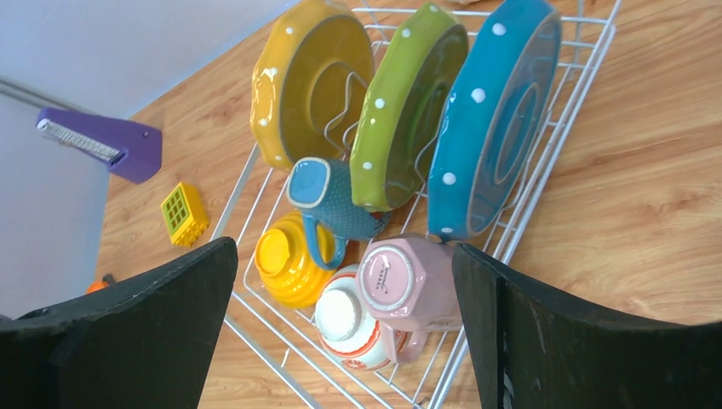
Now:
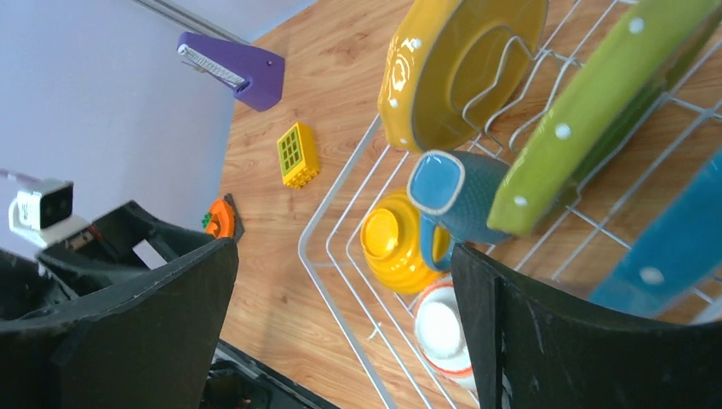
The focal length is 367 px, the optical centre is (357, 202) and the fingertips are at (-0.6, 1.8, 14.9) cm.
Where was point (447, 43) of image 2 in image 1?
[299, 71]
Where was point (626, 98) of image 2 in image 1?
[413, 77]
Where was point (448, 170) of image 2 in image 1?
[316, 169]
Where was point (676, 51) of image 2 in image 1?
[435, 49]
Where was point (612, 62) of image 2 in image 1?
[398, 56]
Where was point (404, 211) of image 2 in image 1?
[292, 228]
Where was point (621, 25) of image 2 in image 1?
[397, 33]
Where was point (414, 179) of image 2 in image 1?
[291, 183]
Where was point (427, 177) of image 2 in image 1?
[301, 179]
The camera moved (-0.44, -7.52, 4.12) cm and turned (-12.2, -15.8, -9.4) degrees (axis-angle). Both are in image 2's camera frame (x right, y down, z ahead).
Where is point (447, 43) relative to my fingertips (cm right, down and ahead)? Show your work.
Match in image 1: (299, 71)
Lens distortion: small
With the camera's turn undone = (299, 71) rotated by (12.2, 15.8, 9.4) degrees = (432, -27)
Disparity in y = -27 - 43 = -70 px
Pixels from centre = -27 - 202 = -229 px
Depth = (focal length * move down - pixels from centre * move ahead) / disparity = (367 * (-7.52) - (-229) * 4.12) / (-70) = (-2759.84 - (-943.48)) / (-70) = -1816.36 / (-70) = 25.9 cm
Right of the camera = (x - centre x) * depth / focal length = (447 - 357) * 25.9 / 367 = 6.4 cm
Down from the camera = (y - centre y) * depth / focal length = (43 - 202) * 25.9 / 367 = -11.2 cm
From the fingertips = (right, down, depth) - fingertips = (6.4, -11.2, 25.9) - (-0.6, 1.8, 14.9) = (7.0, -13.0, 11.0) cm
Between the fingers? no
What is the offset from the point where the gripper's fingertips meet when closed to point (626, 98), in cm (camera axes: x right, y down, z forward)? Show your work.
Match in image 1: (413, 77)
Lens distortion: small
With the camera's turn undone = (413, 77) rotated by (12.2, 15.8, 9.4) degrees = (569, -14)
Disparity in y = -14 - 98 = -112 px
Pixels from centre = -14 - 202 = -216 px
Depth = (focal length * move down - pixels from centre * move ahead) / disparity = (367 * (-7.52) - (-216) * 4.12) / (-112) = (-2759.84 - (-889.92)) / (-112) = -1869.92 / (-112) = 16.7 cm
Right of the camera ≈ 12.4 cm
Down from the camera ≈ -4.8 cm
From the fingertips = (right, down, depth) - fingertips = (12.4, -4.8, 16.7) - (-0.6, 1.8, 14.9) = (13.0, -6.6, 1.8) cm
Between the fingers? no
